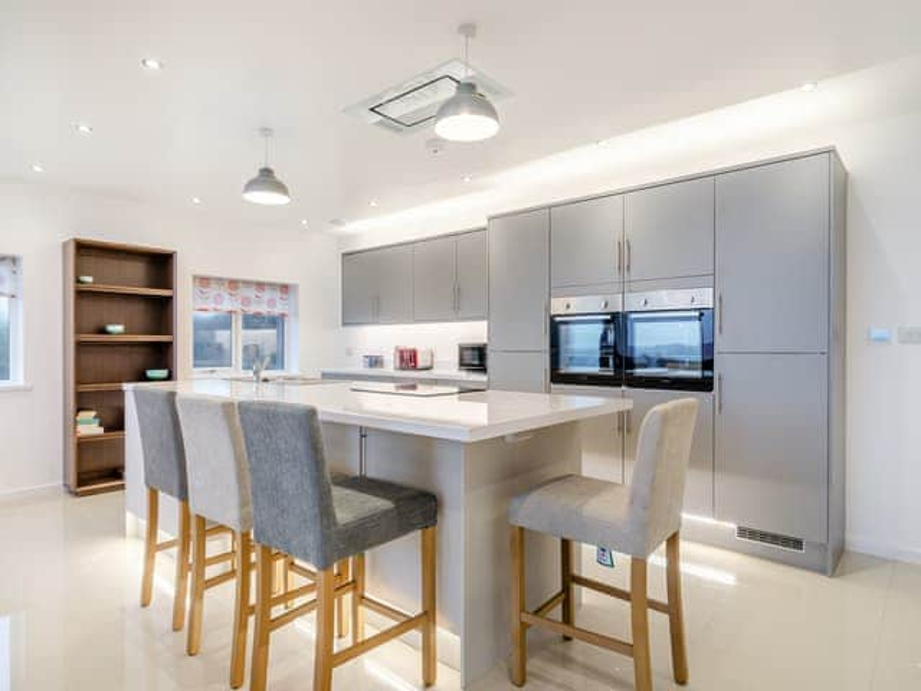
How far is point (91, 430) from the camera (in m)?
4.453
